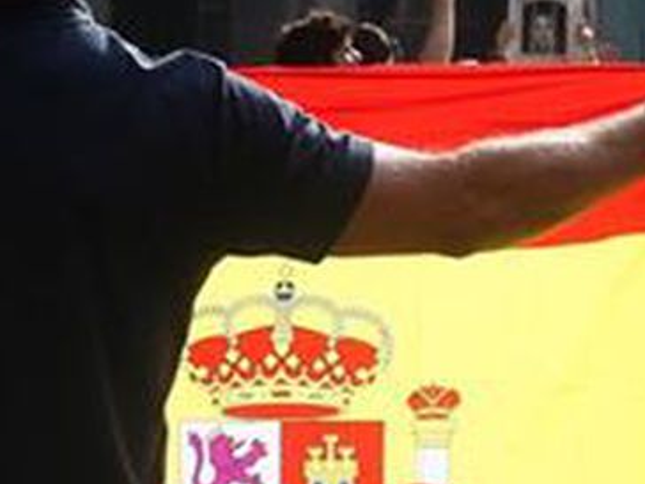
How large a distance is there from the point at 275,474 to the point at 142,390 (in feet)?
9.53

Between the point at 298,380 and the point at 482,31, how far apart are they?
863 inches

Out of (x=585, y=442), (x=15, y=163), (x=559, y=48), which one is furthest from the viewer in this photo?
(x=559, y=48)

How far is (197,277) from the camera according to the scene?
4.14m

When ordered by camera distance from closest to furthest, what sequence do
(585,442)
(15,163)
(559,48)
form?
1. (15,163)
2. (585,442)
3. (559,48)

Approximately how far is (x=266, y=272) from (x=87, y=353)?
3.02 m

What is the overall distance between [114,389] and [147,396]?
53 mm

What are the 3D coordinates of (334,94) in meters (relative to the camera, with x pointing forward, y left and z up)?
(7.26, -0.02, 0.25)

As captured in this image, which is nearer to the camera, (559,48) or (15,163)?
(15,163)

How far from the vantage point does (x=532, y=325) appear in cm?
700

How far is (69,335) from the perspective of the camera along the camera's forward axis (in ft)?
13.2

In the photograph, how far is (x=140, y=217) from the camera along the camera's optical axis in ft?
13.2

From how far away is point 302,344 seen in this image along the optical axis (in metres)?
7.05

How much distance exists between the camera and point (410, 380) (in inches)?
275

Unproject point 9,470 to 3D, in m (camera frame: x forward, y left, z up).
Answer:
(4.01, 0.29, -0.21)

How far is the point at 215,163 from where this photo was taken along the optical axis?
4053mm

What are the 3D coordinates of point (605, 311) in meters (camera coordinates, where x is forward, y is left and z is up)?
(6.96, -0.46, -0.11)

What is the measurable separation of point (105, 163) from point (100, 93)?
0.24 ft

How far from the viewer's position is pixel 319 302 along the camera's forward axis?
7.06 meters

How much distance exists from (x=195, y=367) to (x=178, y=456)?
6.2 inches

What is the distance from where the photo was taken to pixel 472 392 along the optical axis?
6.98 meters
